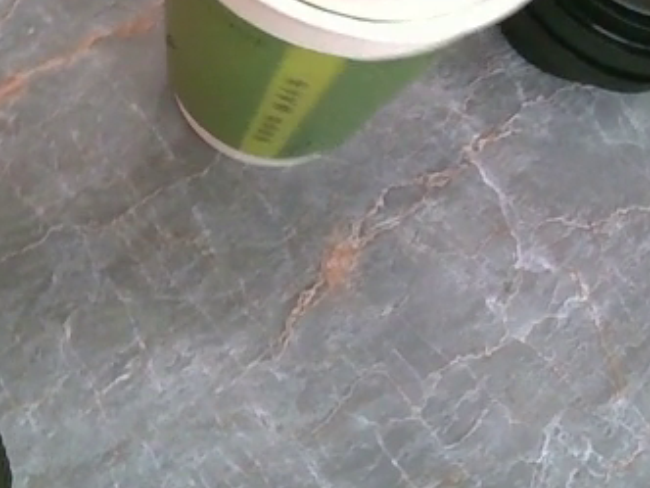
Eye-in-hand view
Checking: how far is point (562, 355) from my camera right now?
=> 25.0 cm
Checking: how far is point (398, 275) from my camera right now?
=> 24.3 cm
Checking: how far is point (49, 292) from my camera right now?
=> 21.6 cm
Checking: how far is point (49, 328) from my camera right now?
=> 21.3 cm
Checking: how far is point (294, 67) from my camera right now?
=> 16.1 cm
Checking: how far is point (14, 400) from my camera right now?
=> 20.6 cm
